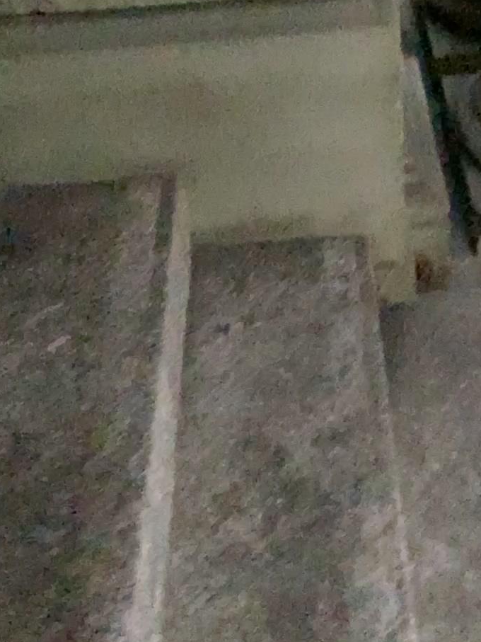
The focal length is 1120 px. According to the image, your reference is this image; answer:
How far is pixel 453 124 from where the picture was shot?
238 cm

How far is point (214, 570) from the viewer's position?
1486mm

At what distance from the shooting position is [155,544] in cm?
139

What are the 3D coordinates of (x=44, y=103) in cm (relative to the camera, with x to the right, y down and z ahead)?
(-31, -34, 177)

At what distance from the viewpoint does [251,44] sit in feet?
5.60

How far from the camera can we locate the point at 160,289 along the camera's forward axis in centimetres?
170

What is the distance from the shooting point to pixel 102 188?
6.09 ft

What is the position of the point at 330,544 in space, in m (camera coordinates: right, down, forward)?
(0.12, 0.29, 1.49)

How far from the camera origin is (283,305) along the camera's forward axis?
1827 mm

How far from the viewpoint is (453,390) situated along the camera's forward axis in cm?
186

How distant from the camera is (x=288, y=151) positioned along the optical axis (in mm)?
1840

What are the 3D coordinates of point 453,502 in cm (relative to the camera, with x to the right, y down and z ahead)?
(32, 27, 170)
